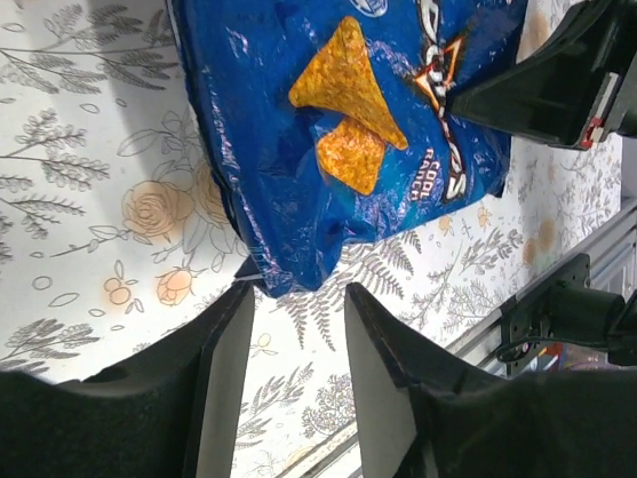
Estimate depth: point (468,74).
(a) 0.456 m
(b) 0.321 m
b
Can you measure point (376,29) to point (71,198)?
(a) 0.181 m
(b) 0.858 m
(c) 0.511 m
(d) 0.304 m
a
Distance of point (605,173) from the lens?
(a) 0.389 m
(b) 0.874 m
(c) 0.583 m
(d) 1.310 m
c
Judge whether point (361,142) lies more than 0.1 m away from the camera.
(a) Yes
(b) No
a
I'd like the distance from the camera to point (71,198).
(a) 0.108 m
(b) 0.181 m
b
